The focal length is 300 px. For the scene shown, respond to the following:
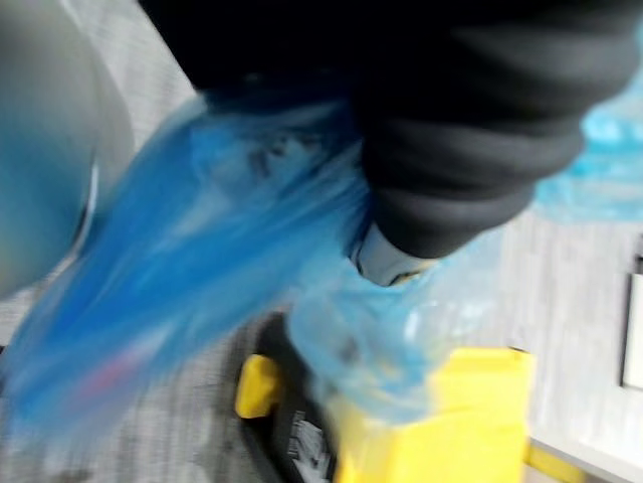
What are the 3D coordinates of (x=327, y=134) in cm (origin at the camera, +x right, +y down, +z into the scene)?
(-0.1, -3.0, 7.9)

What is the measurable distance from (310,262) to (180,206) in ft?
0.135

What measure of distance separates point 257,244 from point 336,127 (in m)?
0.038

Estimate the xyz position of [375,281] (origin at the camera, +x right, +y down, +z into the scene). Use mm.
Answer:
(15, 10, 100)

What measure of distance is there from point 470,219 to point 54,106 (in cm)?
16.4

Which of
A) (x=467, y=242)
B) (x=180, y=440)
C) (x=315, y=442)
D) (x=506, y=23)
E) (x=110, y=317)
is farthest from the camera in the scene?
(x=180, y=440)

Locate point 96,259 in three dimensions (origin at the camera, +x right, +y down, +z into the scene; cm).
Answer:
(-7.2, 0.3, 9.4)

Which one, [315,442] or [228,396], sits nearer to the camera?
[315,442]

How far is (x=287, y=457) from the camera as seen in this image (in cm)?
44.1

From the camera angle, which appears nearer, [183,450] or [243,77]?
[243,77]

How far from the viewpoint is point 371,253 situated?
8.6 centimetres

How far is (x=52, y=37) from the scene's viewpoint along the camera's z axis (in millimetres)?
123

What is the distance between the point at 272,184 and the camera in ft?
0.281

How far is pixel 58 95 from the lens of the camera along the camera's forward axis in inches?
4.95

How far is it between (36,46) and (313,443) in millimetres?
436

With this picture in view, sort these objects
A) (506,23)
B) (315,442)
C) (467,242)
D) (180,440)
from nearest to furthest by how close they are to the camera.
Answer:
(506,23), (467,242), (315,442), (180,440)

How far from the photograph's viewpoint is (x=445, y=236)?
0.068 metres

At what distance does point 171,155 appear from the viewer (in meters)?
0.090

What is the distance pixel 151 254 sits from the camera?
8.8 centimetres

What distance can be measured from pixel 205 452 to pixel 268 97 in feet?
2.316

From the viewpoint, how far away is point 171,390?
0.553 m

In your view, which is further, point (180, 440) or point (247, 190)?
point (180, 440)
